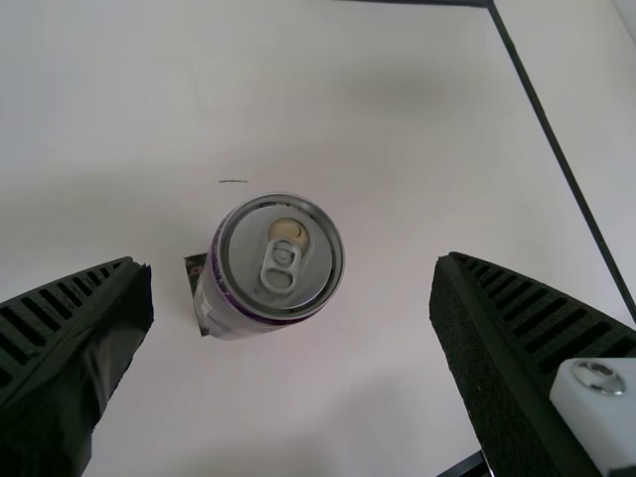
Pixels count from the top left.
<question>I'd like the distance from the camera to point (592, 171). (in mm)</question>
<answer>Maybe 495 mm.</answer>
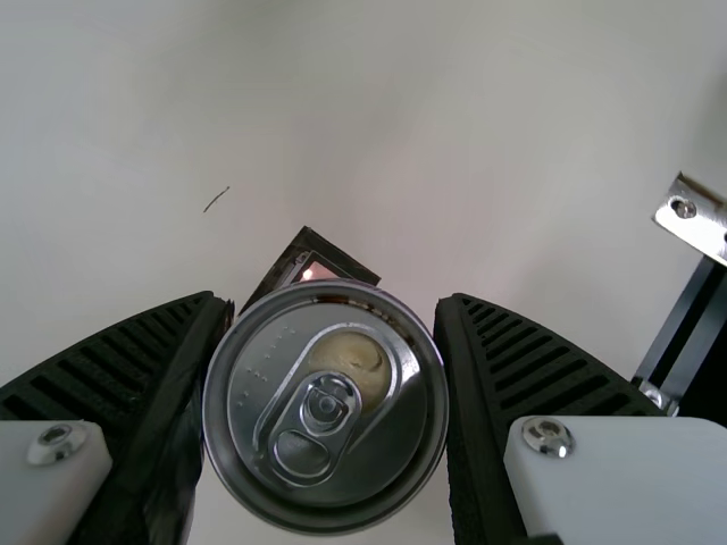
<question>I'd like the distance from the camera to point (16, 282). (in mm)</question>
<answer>Maybe 273 mm.</answer>
